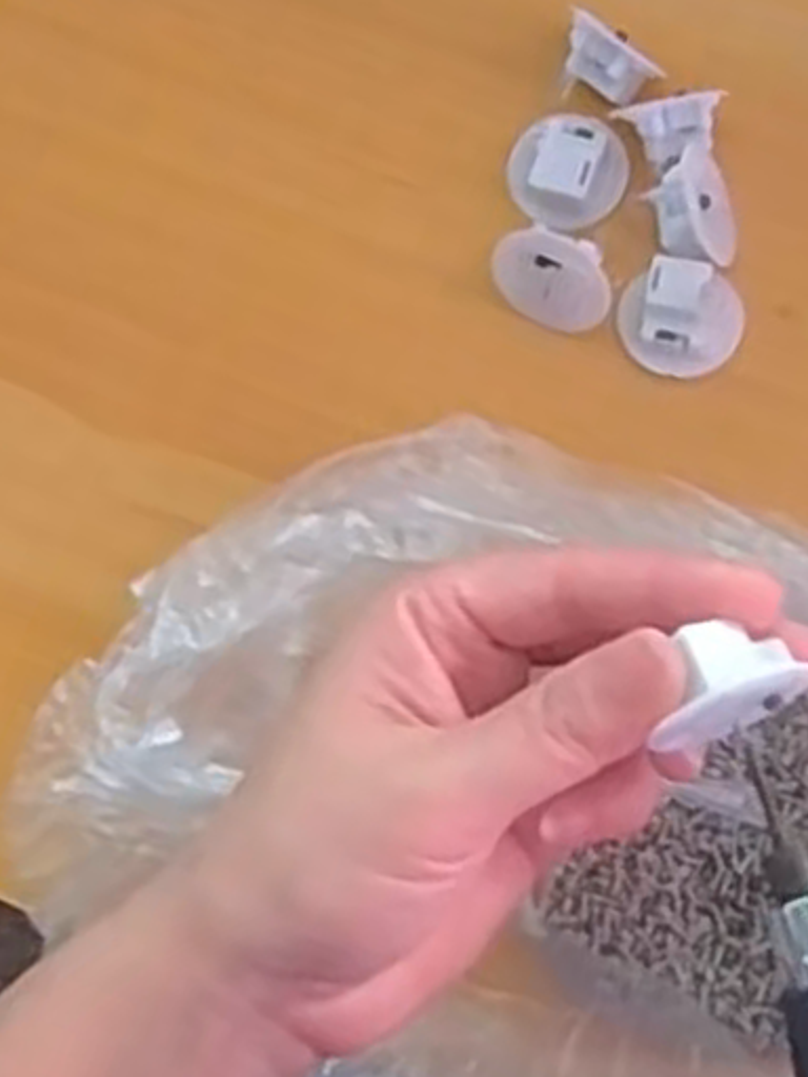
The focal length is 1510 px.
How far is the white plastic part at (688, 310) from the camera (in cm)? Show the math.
Opposite edges: (614, 318), (745, 318)
Actual size ~ 3.4 cm
Size in the image = 745 - 614 = 131 px
Depth = focal length * actual size / size in the image = 1510 * 3.4 / 131 = 39.2 cm
